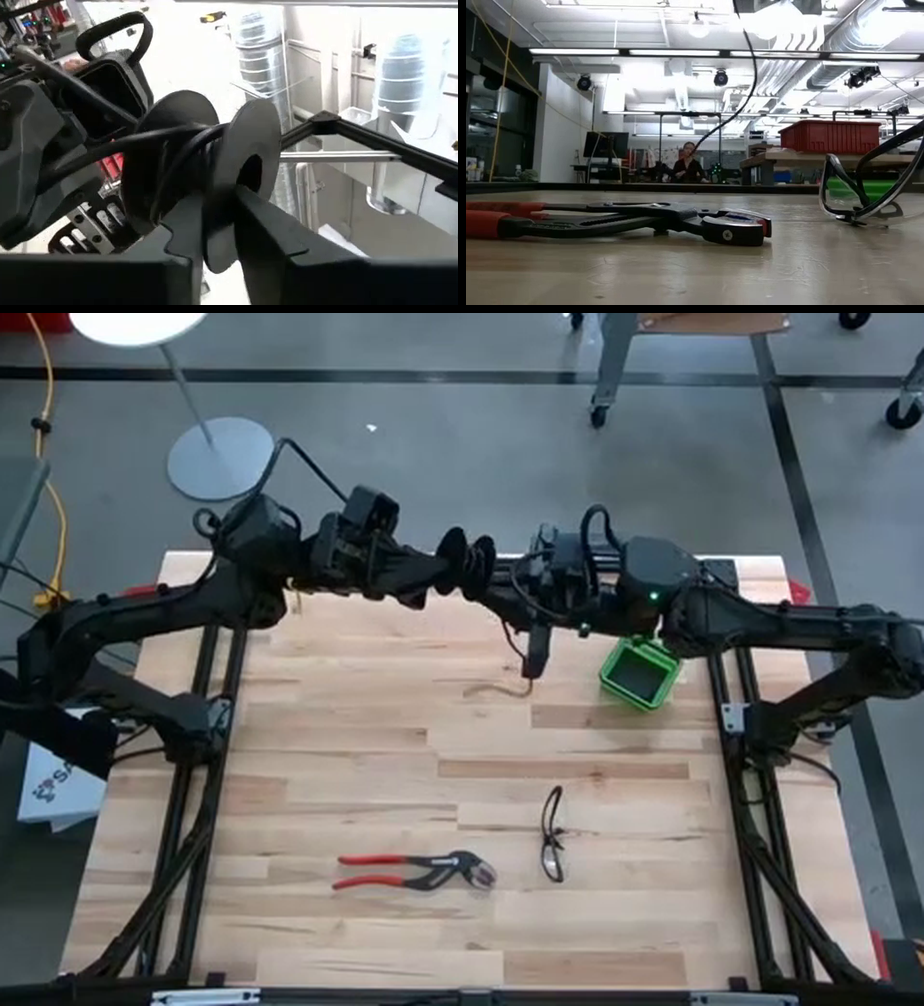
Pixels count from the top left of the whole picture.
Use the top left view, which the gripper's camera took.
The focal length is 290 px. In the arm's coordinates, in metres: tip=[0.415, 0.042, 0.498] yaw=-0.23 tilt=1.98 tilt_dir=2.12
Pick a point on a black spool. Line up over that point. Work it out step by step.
Black spool: at (196, 154)
Going straight down, the gripper lands at: (214, 197)
Error right in the picture ≈ -0.016 m
Error up in the picture ≈ -0.006 m (as if seen from straight overhead; perspective puts the point's pixel above the landing spot)
Picture right, in the arm's axes = (cos(yaw), sin(yaw)) = (cos(-0.23), sin(-0.23)) = (0.974, -0.228)
Picture up, in the arm's axes = (-sin(yaw), cos(yaw)) = (0.228, 0.974)
Move = error right × picture right + error up × picture up = -0.016 × (0.974, -0.228) + (-0.006) × (0.228, 0.974) = (-0.017, -0.002) m
Goal = tip + move = (0.415, 0.042) + (-0.017, -0.002) = (0.398, 0.040) m
Length of the move = √((-0.017)² + (-0.002)²) = 0.017 m
Already lined up (within 0.02 m)? 0.017 < 0.02, so yes
